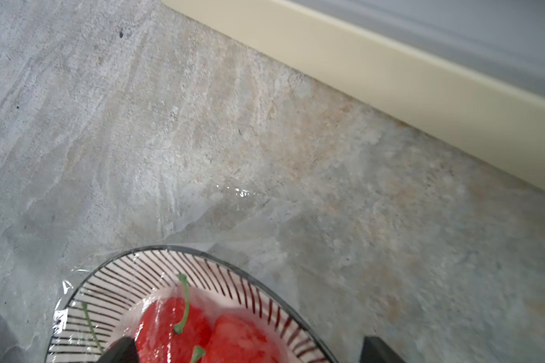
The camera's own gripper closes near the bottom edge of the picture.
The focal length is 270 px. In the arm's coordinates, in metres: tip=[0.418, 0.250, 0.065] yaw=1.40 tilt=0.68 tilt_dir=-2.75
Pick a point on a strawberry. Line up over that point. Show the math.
Strawberry: pixel (240, 360)
Going straight down, the gripper lands at: (279, 326)
Gap right in the picture ~ -0.016 m
Gap up in the picture ~ -0.013 m
Picture right, in the arm's axes = (cos(yaw), sin(yaw)) = (cos(1.40), sin(1.40)) = (0.170, 0.985)
Picture up, in the arm's axes = (-sin(yaw), cos(yaw)) = (-0.985, 0.170)
Move = gap right * picture right + gap up * picture up = -0.016 * (0.170, 0.985) + (-0.013) * (-0.985, 0.170) = (0.010, -0.018) m
New position = tip + move = (0.418, 0.250) + (0.010, -0.018) = (0.428, 0.232) m
Length of the move = sqrt(0.010**2 + (-0.018)**2) = 0.021 m
Already lined up (within 0.02 m)? 0.021 >= 0.02, so no
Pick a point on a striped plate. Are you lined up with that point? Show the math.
Striped plate: pixel (134, 277)
Going straight down, the gripper lands at: (279, 326)
Gap right in the picture ~ -0.088 m
Gap up in the picture ~ 0.014 m
Picture right, in the arm's axes = (cos(yaw), sin(yaw)) = (cos(1.40), sin(1.40)) = (0.170, 0.985)
Picture up, in the arm's axes = (-sin(yaw), cos(yaw)) = (-0.985, 0.170)
Move = gap right * picture right + gap up * picture up = -0.088 * (0.170, 0.985) + 0.014 * (-0.985, 0.170) = (-0.029, -0.084) m
New position = tip + move = (0.418, 0.250) + (-0.029, -0.084) = (0.389, 0.166) m
Length of the move = sqrt((-0.029)**2 + (-0.084)**2) = 0.089 m
Lined up (within 0.02 m)? 0.089 >= 0.02, so no
